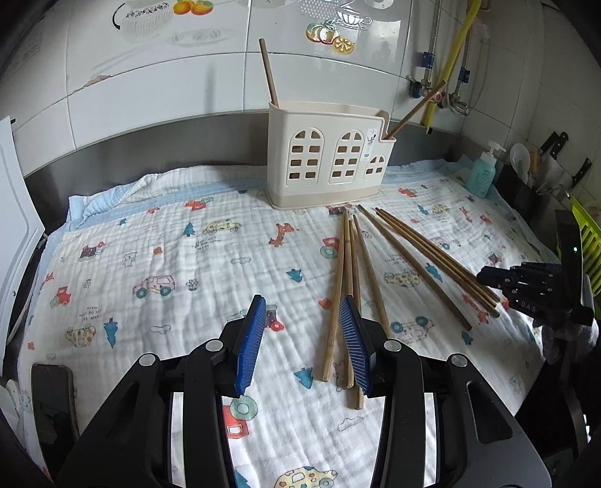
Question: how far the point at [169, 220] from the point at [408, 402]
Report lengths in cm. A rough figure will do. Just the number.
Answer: 33

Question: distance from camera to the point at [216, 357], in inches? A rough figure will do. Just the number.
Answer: 3

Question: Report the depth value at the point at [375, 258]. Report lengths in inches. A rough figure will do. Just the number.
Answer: 11

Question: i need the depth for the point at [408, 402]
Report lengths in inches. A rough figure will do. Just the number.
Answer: 2

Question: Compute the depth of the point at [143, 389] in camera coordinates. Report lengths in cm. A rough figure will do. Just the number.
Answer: 5

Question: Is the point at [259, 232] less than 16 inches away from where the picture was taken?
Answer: Yes

